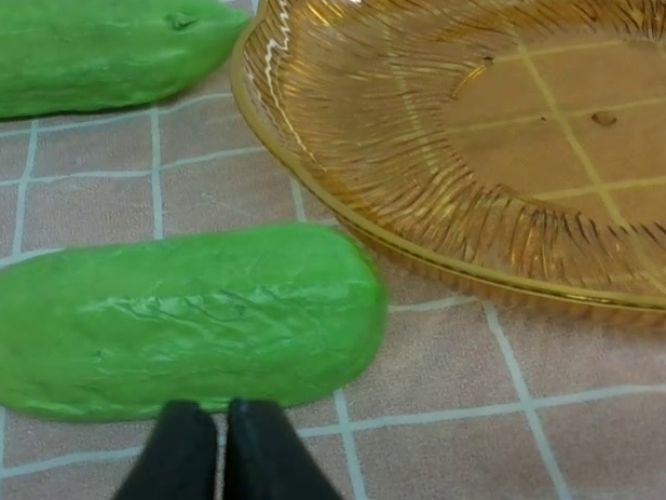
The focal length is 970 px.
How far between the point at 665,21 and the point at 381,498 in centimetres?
22.6

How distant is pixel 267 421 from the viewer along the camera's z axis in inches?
4.28

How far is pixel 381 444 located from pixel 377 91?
150mm

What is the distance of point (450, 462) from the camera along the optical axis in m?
0.246

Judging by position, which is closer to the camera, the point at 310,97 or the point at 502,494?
the point at 502,494

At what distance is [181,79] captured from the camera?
35.7cm

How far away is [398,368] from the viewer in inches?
10.52

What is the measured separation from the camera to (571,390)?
0.858ft

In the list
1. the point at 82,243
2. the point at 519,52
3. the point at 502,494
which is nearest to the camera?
the point at 502,494

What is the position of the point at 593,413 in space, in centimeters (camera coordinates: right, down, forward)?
(6.4, 4.0, 25.6)

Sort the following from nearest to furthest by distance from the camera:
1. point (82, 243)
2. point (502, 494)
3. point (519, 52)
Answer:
point (502, 494)
point (82, 243)
point (519, 52)

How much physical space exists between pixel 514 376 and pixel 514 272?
37mm

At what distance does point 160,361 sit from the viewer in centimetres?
24.3

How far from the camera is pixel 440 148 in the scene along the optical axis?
1.094 ft

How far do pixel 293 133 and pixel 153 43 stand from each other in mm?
65

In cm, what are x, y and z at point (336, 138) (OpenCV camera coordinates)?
(0.1, -3.8, 33.6)

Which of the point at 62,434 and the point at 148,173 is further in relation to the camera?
the point at 148,173

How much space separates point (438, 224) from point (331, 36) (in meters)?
0.101

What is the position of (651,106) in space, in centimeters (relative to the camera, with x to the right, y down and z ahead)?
(10.5, -4.8, 34.5)

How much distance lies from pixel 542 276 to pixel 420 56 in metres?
0.118

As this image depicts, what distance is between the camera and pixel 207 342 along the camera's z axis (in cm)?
24.3

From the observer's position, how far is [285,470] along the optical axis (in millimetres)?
96

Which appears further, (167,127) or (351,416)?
(167,127)
